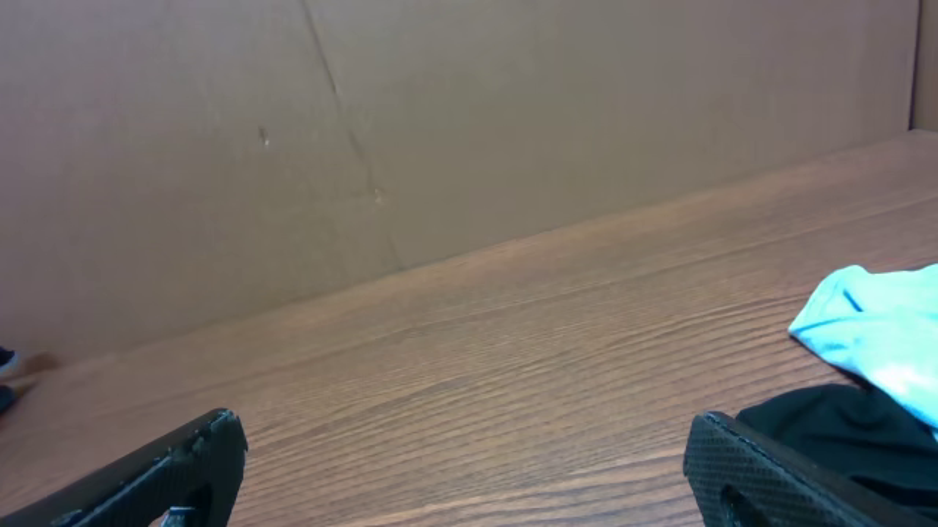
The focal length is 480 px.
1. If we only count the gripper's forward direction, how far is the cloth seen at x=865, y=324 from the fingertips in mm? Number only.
184
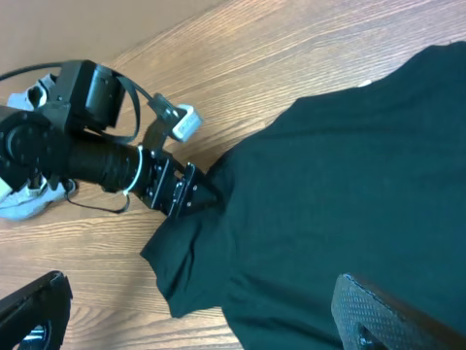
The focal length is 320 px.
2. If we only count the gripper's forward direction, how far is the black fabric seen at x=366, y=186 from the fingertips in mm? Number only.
256
